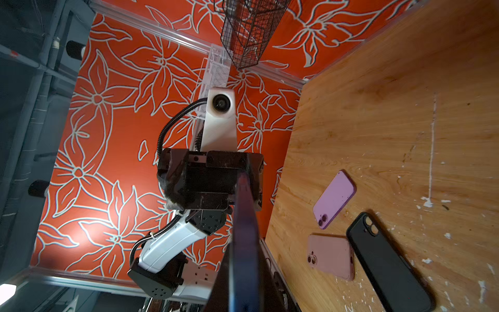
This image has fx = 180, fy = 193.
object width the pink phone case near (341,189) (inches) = 2.5
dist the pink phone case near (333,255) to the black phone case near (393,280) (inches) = 5.0
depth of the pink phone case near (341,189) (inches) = 16.9
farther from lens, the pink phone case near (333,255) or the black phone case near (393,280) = pink phone case
